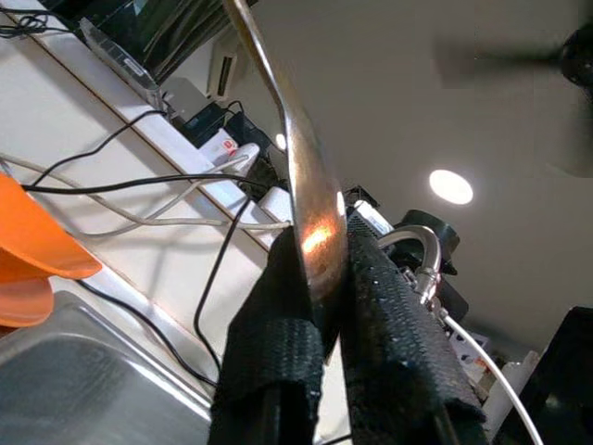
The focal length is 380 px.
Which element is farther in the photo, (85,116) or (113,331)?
(85,116)

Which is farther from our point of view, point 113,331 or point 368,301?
point 113,331

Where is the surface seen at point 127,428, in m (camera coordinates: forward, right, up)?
(0.415, -0.188, -0.236)

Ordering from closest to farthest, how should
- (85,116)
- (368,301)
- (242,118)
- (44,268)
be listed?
(368,301) < (44,268) < (85,116) < (242,118)

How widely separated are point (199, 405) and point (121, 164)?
0.336 metres

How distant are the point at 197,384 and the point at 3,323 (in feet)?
0.991

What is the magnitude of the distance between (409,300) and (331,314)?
15mm

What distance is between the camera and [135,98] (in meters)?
0.512

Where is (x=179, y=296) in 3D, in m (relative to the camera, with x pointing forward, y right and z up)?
(0.544, -0.170, -0.114)

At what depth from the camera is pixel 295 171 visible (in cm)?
6.6

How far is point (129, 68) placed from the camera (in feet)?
1.559

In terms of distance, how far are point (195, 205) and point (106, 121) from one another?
168mm

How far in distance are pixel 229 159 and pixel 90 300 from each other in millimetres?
274

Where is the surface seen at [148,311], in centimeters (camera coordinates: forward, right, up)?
(52.5, -20.7, -13.3)

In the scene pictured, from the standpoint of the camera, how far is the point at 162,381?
43.7 centimetres

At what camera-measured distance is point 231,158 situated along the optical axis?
57.3cm

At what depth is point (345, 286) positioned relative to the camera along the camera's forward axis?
0.076 metres

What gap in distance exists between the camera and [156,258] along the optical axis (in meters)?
0.537

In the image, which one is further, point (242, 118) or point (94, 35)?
point (242, 118)

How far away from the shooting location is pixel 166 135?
20.46 inches

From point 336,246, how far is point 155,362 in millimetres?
451

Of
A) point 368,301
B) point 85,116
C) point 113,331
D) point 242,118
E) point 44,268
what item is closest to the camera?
point 368,301

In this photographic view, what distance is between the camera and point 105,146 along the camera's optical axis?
51.3cm
